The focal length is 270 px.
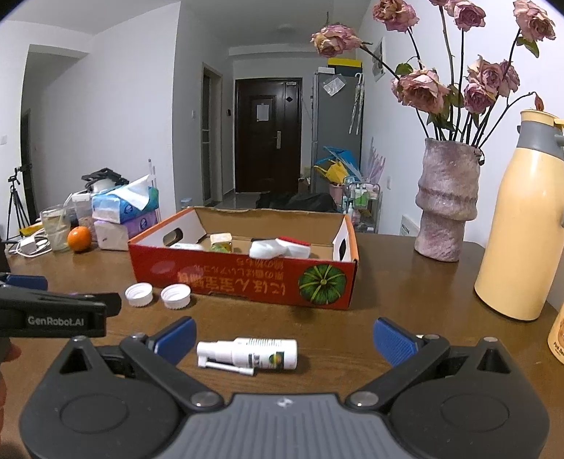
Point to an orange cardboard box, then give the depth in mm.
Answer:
(249, 280), 337 mm

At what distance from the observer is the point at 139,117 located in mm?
2478

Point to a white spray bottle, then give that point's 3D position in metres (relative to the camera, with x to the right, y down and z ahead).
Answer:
[249,355], at (-0.030, 0.113, 0.226)

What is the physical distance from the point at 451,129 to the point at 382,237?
0.984ft

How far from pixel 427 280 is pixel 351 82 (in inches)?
112.38

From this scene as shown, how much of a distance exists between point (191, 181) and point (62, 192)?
1918 mm

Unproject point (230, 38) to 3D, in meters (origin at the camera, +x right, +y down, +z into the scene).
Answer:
(-0.814, -3.074, 3.517)

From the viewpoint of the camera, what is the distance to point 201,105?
3.212m

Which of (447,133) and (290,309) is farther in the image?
(447,133)

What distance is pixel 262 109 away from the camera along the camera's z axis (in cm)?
441.7

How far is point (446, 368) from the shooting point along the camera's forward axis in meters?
0.071

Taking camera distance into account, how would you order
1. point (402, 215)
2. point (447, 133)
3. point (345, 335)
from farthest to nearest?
point (402, 215), point (447, 133), point (345, 335)

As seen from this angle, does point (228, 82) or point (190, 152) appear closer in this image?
point (190, 152)

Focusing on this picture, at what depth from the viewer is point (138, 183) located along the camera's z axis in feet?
1.723

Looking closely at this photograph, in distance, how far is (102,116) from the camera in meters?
2.478

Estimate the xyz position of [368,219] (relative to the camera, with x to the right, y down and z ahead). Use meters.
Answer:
(0.663, -0.083, 2.014)

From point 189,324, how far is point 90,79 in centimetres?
375.7

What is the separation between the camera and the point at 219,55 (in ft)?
11.621

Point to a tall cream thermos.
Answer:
(526, 225)

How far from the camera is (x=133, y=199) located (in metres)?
0.511
